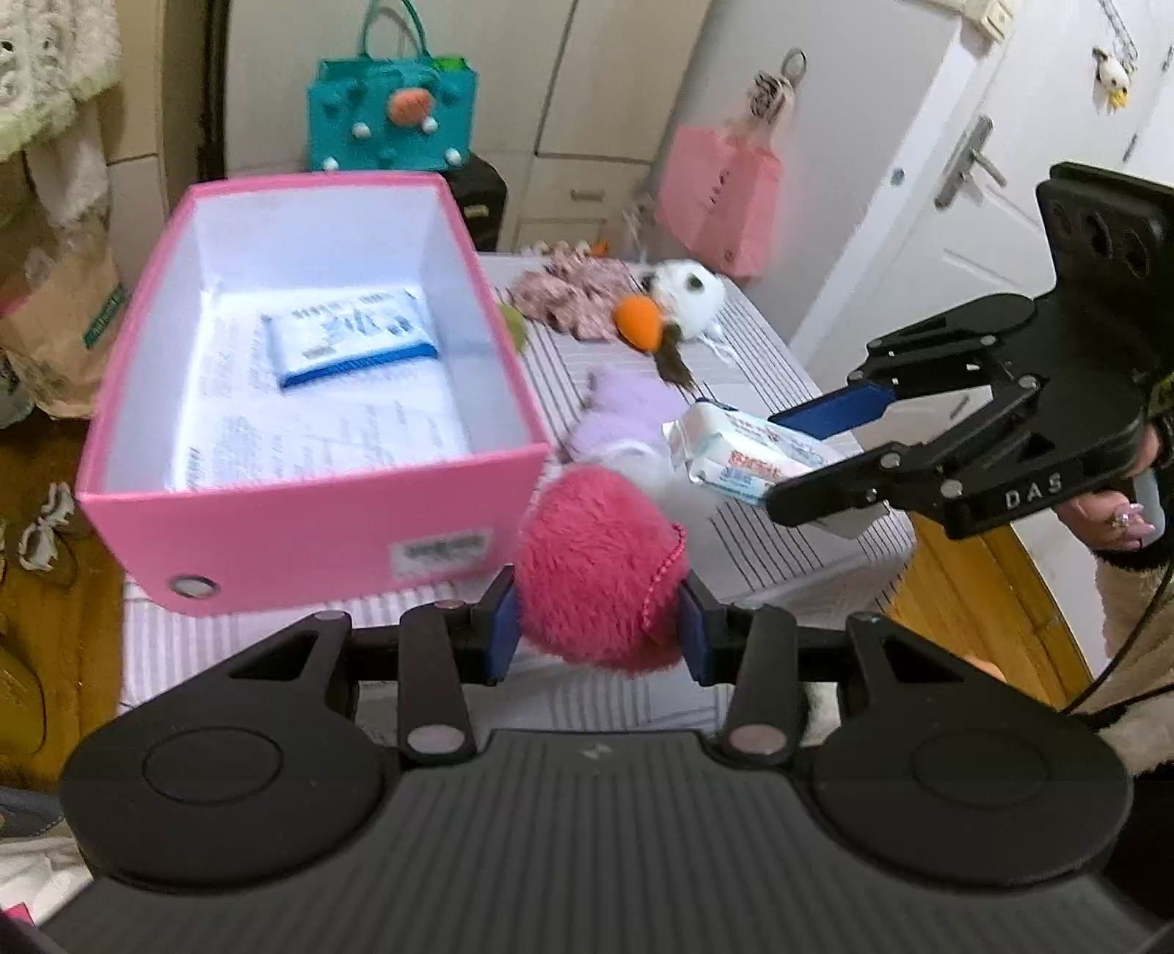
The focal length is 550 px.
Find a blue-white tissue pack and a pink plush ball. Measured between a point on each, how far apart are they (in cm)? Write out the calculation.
Blue-white tissue pack: at (368, 329), depth ≈ 37.0 cm
Pink plush ball: at (601, 568), depth ≈ 14.0 cm
Gap across the image ≈ 20.5 cm
Depth gap = 37.0 - 14.0 = 23.0 cm
Total distance = √(gap across the image² + depth gap²) = √(20.5² + 23.0²) = 30.8 cm
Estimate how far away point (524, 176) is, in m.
1.188
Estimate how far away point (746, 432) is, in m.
0.199
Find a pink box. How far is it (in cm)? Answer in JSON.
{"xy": [250, 544], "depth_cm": 19.3}
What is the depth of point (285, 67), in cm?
70.6
